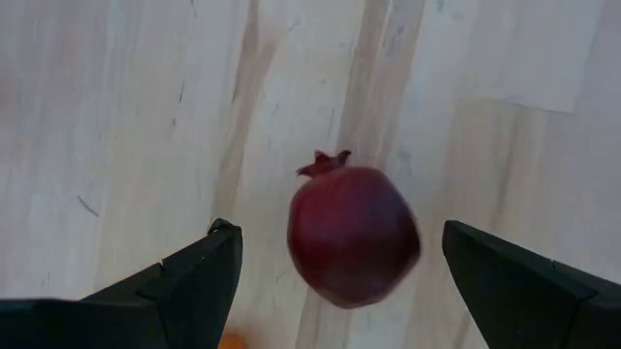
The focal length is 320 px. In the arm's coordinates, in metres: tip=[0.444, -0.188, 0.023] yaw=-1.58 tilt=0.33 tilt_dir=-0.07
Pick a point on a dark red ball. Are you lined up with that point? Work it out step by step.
Dark red ball: pixel (354, 233)
Spot straight below the gripper: (342, 232)
Error right in the picture ≈ 0.001 m
Error up in the picture ≈ 0.003 m
Picture right, in the arm's axes = (cos(yaw), sin(yaw)) = (cos(-1.58), sin(-1.58)) = (-0.009, -1.000)
Picture up, in the arm's axes = (-sin(yaw), cos(yaw)) = (1.000, -0.009)
Move = error right × picture right + error up × picture up = 0.001 × (-0.009, -1.000) + 0.003 × (1.000, -0.009) = (0.003, -0.001) m
New position = tip + move = (0.444, -0.188) + (0.003, -0.001) = (0.447, -0.189) m
Length of the move = √(0.003² + (-0.001)²) = 0.003 m
Lined up (within 0.02 m)? 0.003 < 0.02, so yes
